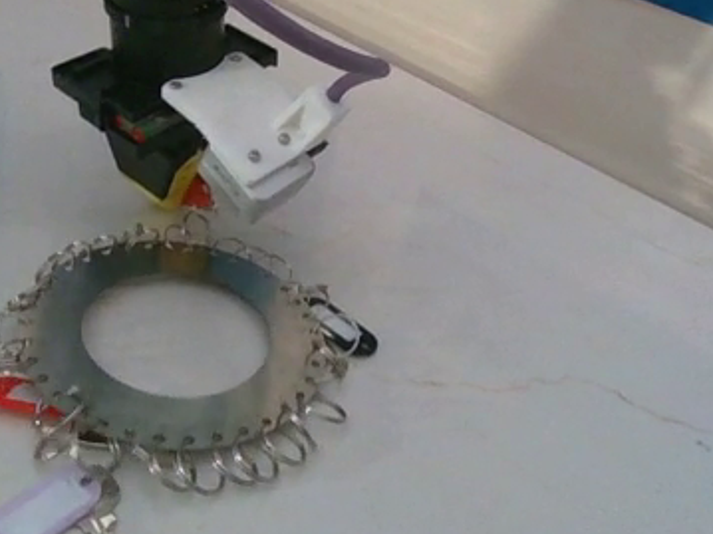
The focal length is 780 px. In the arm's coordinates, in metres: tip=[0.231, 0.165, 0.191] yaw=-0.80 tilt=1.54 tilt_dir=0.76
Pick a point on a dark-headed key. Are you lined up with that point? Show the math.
Dark-headed key: pixel (354, 338)
Where the gripper would land, going straight down: below the picture
Gap right in the picture ≈ 0.041 m
Gap up in the picture ≈ 0.236 m
Picture right, in the arm's axes = (cos(yaw), sin(yaw)) = (cos(-0.80), sin(-0.80)) = (0.697, -0.717)
Picture up, in the arm's axes = (-sin(yaw), cos(yaw)) = (0.717, 0.697)
Move = gap right × picture right + gap up × picture up = 0.041 × (0.697, -0.717) + 0.236 × (0.717, 0.697) = (0.198, 0.135) m
Goal = tip + move = (0.231, 0.165) + (0.198, 0.135) = (0.429, 0.300) m
Distance to move = √(0.198² + 0.135²) = 0.240 m
Lined up (within 0.02 m)? 0.240 ≥ 0.02, so no
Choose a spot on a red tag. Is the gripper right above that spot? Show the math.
Red tag: pixel (4, 394)
Where the gripper would land, going straight down: below the picture
Gap right in the picture ≈ -0.106 m
Gap up in the picture ≈ 0.170 m
Picture right, in the arm's axes = (cos(yaw), sin(yaw)) = (cos(-0.80), sin(-0.80)) = (0.697, -0.717)
Picture up, in the arm's axes = (-sin(yaw), cos(yaw)) = (0.717, 0.697)
Move = gap right × picture right + gap up × picture up = -0.106 × (0.697, -0.717) + 0.170 × (0.717, 0.697) = (0.048, 0.194) m
Goal = tip + move = (0.231, 0.165) + (0.048, 0.194) = (0.279, 0.359) m
Distance to move = √(0.048² + 0.194²) = 0.200 m
Lined up (within 0.02 m)? 0.200 ≥ 0.02, so no
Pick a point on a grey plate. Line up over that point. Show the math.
Grey plate: pixel (279, 360)
Where the gripper would land, going straight down: below the picture
Gap right in the picture ≈ 0.005 m
Gap up in the picture ≈ 0.214 m
Picture right, in the arm's axes = (cos(yaw), sin(yaw)) = (cos(-0.80), sin(-0.80)) = (0.697, -0.717)
Picture up, in the arm's axes = (-sin(yaw), cos(yaw)) = (0.717, 0.697)
Move = gap right × picture right + gap up × picture up = 0.005 × (0.697, -0.717) + 0.214 × (0.717, 0.697) = (0.157, 0.146) m
Goal = tip + move = (0.231, 0.165) + (0.157, 0.146) = (0.388, 0.311) m
Distance to move = √(0.157² + 0.146²) = 0.214 m
Lined up to begin with (within 0.02 m)? 0.214 ≥ 0.02, so no
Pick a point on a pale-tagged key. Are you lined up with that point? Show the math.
Pale-tagged key: pixel (42, 517)
Where the gripper would land, going straight down: below the picture
Gap right in the picture ≈ -0.074 m
Gap up in the picture ≈ 0.118 m
Picture right, in the arm's axes = (cos(yaw), sin(yaw)) = (cos(-0.80), sin(-0.80)) = (0.697, -0.717)
Picture up, in the arm's axes = (-sin(yaw), cos(yaw)) = (0.717, 0.697)
Move = gap right × picture right + gap up × picture up = -0.074 × (0.697, -0.717) + 0.118 × (0.717, 0.697) = (0.033, 0.135) m
Goal = tip + move = (0.231, 0.165) + (0.033, 0.135) = (0.264, 0.300) m
Distance to move = √(0.033² + 0.135²) = 0.139 m
Lined up (within 0.02 m)? 0.139 ≥ 0.02, so no
